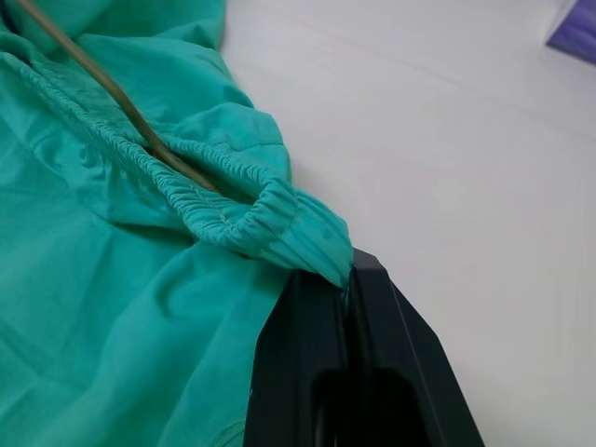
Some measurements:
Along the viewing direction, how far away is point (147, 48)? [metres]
0.186 m

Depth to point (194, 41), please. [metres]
0.220 m

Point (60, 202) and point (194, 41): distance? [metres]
0.137 m

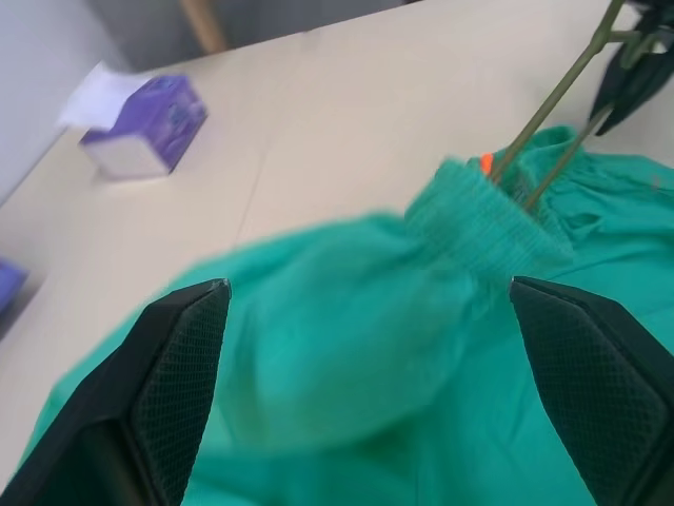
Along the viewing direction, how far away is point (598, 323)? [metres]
0.071 m

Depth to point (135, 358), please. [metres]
0.065 m

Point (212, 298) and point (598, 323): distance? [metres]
0.075 m

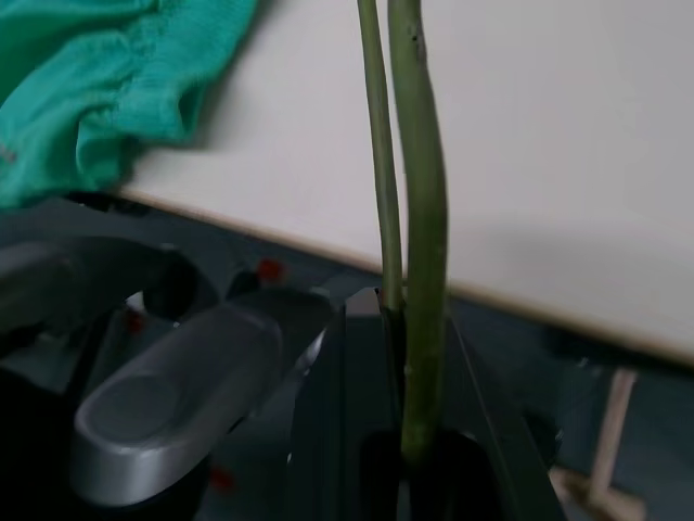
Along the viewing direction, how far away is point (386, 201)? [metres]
0.086 m

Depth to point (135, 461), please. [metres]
0.267 m

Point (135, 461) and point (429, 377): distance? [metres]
0.275 m

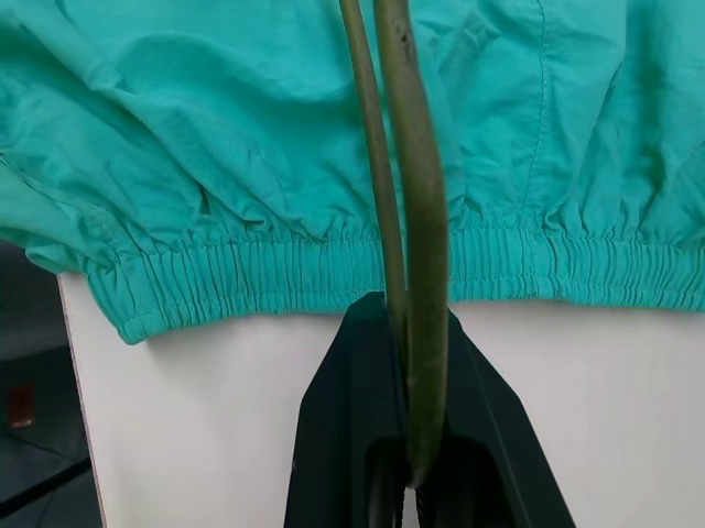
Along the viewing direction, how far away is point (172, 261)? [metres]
0.126 m

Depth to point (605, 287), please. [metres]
0.150 m

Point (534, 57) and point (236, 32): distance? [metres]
0.097 m

